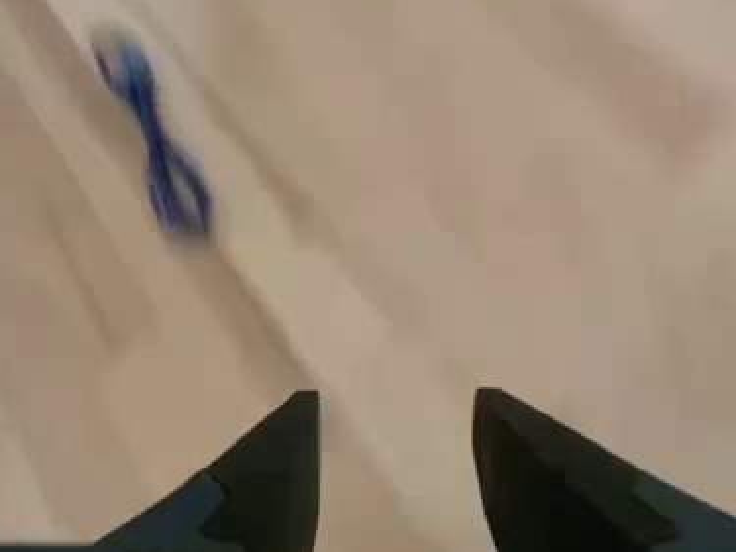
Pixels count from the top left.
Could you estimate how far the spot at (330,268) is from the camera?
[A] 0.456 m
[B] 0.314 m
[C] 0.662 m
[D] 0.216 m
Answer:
[B] 0.314 m
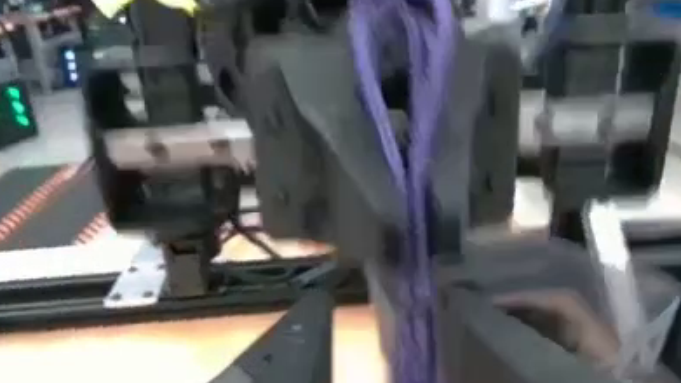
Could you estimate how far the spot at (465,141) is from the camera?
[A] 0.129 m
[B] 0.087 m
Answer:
[A] 0.129 m
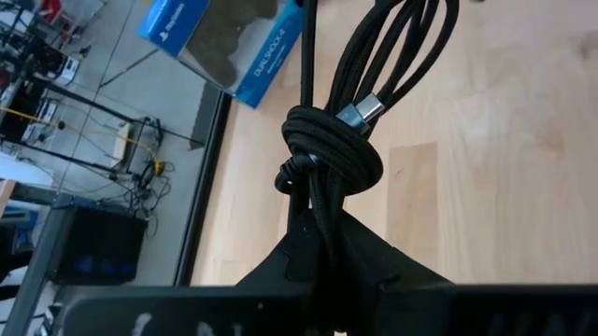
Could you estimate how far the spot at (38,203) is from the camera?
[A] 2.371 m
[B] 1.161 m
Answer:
[A] 2.371 m
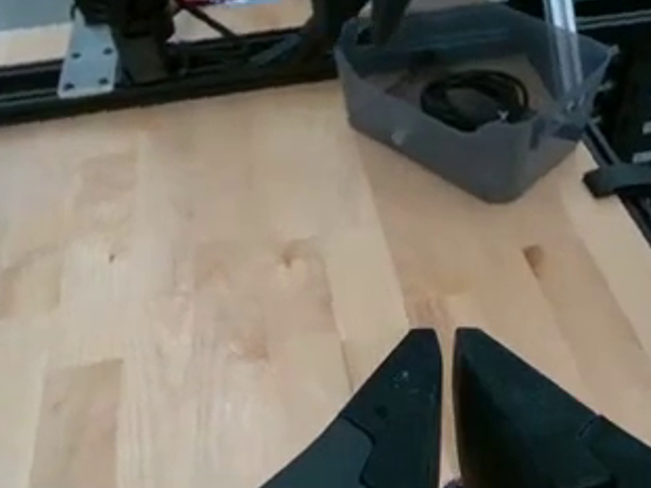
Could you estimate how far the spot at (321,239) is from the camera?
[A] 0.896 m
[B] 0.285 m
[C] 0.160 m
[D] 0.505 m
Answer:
[D] 0.505 m
